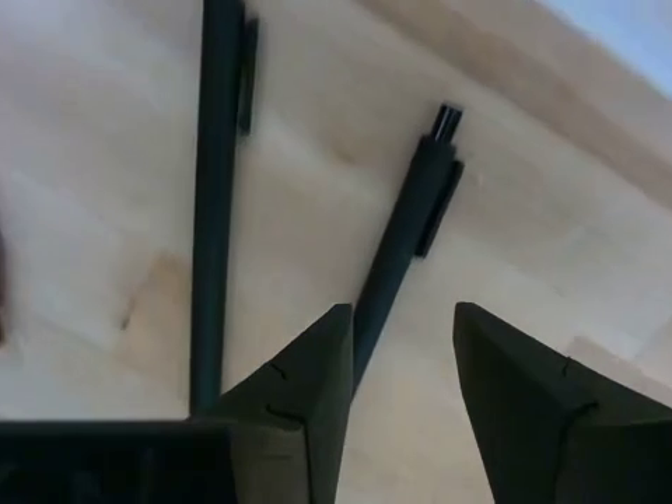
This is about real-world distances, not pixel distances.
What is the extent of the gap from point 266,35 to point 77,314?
10.8 centimetres

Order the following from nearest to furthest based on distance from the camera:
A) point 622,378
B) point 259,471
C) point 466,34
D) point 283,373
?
1. point 259,471
2. point 283,373
3. point 466,34
4. point 622,378

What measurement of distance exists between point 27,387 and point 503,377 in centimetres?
16.8

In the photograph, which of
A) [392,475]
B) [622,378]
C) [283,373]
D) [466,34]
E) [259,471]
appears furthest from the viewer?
[392,475]

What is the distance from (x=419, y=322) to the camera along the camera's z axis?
0.139 meters

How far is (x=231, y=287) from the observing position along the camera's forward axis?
0.145 metres

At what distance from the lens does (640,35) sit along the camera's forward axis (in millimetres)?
107

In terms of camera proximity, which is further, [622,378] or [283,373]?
[622,378]

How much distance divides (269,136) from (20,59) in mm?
74

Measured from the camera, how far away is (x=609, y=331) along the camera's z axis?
0.131 m

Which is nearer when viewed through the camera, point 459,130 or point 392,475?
point 459,130

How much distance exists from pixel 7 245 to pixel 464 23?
15.3 cm

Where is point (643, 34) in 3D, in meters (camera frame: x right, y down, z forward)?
(0.077, -0.054, 0.107)

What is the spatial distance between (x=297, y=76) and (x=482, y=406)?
0.094 metres

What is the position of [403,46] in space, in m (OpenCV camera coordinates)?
(0.018, -0.053, 0.117)

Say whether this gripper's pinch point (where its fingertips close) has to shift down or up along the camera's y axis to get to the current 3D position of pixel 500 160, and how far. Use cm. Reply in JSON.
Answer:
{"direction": "up", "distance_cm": 4.4}

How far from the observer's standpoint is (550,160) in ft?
0.392

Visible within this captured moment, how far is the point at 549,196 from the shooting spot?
0.122 m

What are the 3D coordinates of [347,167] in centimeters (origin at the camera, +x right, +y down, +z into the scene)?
(0.4, -2.4, 12.8)

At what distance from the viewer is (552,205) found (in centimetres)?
12.3

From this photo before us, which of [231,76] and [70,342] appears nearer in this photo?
[231,76]

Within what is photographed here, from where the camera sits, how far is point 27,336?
0.162 m

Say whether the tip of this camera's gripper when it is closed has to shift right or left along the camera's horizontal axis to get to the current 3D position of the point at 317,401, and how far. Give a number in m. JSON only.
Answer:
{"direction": "left", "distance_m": 0.022}

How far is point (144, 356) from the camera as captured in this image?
158 millimetres

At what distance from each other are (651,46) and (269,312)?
0.128 metres

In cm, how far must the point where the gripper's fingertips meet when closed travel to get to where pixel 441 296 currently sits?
3.1

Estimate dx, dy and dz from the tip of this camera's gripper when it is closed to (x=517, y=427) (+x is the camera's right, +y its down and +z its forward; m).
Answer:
(0.011, 0.010, -0.035)
